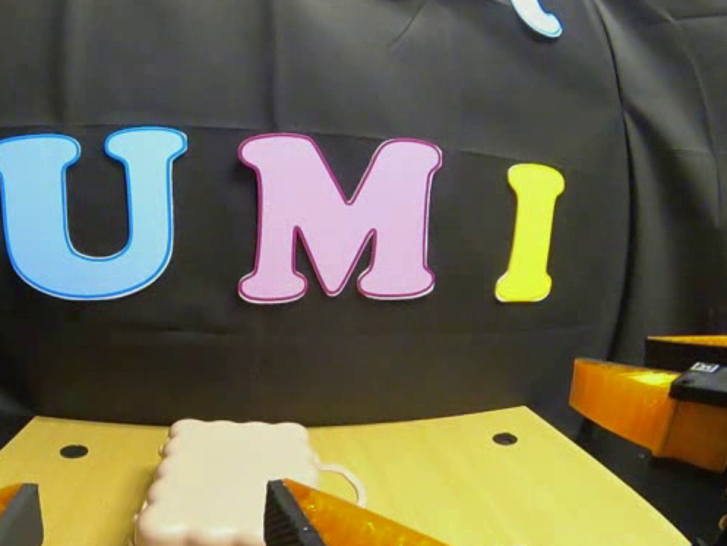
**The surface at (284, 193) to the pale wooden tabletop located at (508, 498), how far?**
About 72.0 centimeters apart.

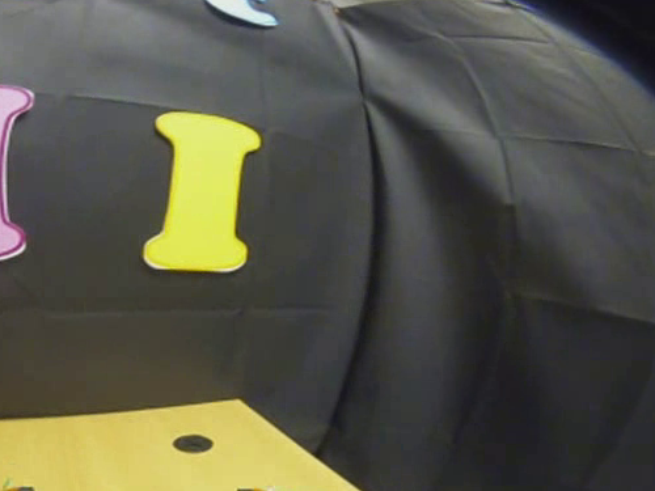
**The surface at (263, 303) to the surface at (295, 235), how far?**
About 13.5 centimeters apart.

